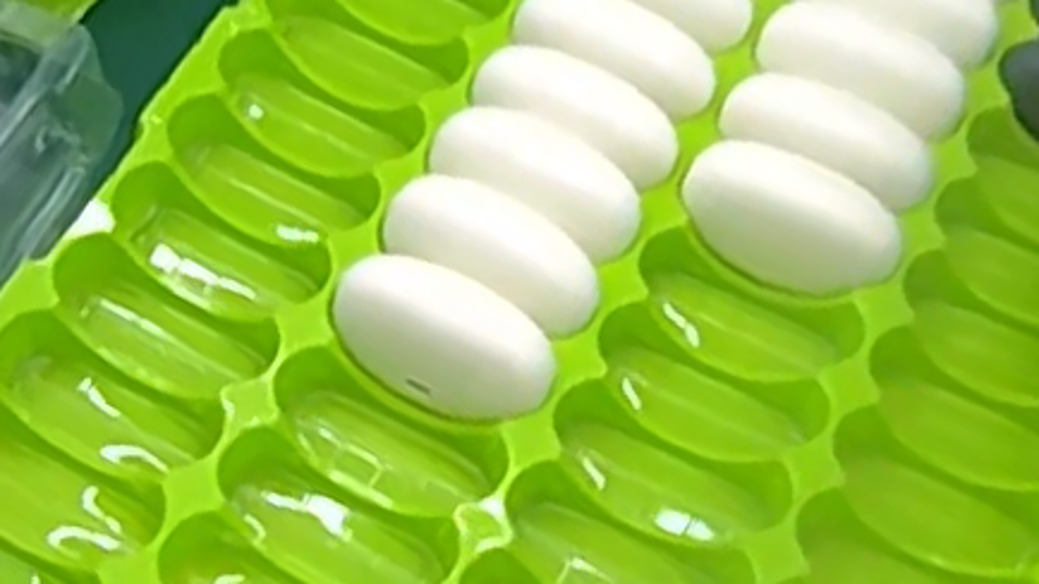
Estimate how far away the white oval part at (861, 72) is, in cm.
46.8
